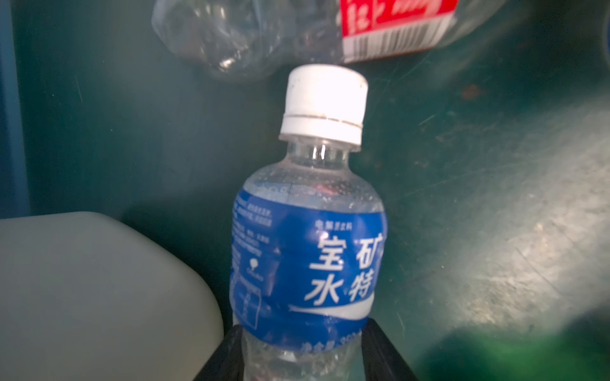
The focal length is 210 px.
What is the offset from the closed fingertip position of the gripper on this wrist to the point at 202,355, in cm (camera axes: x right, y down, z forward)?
(-6.0, 3.4, 4.0)

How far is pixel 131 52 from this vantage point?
165mm

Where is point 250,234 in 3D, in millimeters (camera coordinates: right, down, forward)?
(-18, 8, 76)

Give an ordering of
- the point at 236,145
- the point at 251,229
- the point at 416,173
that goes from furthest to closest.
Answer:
the point at 236,145 > the point at 416,173 > the point at 251,229

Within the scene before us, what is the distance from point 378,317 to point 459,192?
0.242 feet

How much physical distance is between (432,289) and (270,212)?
0.299ft

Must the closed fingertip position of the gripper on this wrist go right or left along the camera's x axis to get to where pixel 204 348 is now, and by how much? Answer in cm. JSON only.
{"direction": "left", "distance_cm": 6.1}

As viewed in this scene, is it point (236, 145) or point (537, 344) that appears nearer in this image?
point (537, 344)

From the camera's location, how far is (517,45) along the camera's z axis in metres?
0.080

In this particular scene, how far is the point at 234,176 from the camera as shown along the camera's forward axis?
0.145m

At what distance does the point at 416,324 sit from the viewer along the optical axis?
0.369ft

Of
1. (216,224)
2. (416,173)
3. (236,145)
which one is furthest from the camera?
(216,224)

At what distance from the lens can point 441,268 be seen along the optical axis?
4.07 inches

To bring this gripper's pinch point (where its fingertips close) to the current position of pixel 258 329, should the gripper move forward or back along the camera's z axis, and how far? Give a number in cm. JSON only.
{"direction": "back", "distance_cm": 1.7}

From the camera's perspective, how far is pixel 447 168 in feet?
0.313

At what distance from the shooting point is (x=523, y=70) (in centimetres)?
8.0

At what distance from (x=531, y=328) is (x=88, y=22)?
1.152ft

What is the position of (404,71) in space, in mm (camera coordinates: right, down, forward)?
(47, -58, 95)

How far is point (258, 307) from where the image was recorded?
0.076 metres

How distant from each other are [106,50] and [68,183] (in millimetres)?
157

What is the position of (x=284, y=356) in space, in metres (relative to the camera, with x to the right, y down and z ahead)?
(-0.006, 0.049, 0.077)

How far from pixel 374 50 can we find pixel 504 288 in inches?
4.40

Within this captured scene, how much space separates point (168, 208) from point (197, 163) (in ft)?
0.170

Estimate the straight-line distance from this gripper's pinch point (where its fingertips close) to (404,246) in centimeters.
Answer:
6.5

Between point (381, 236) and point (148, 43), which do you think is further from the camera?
point (148, 43)

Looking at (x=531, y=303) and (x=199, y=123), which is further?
(x=199, y=123)

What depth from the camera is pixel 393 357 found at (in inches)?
2.79
